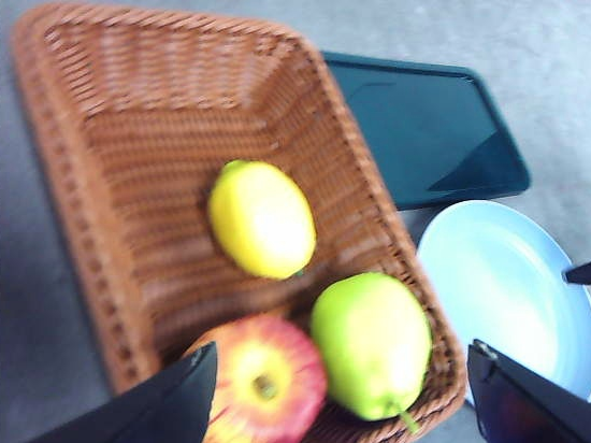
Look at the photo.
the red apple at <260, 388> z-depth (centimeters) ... 22.8
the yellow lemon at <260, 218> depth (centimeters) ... 28.2
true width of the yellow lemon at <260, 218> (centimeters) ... 7.5
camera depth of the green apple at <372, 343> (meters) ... 0.262
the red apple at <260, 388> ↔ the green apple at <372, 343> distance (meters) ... 0.066
